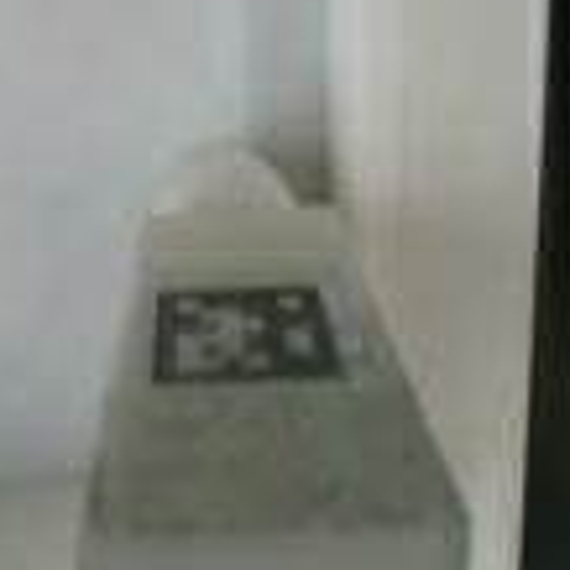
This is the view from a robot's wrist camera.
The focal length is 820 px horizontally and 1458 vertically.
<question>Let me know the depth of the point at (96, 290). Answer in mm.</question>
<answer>150 mm</answer>
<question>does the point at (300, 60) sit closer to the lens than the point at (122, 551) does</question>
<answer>Nope</answer>
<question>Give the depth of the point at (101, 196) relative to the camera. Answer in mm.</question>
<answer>148 mm</answer>
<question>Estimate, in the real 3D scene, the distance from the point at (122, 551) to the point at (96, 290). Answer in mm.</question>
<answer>92 mm</answer>
